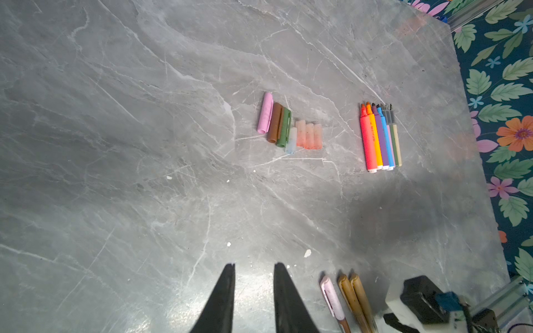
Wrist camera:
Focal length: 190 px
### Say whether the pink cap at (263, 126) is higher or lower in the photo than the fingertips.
higher

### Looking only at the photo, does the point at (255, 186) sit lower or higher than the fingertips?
higher

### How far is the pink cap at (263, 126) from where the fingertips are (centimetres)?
20.0

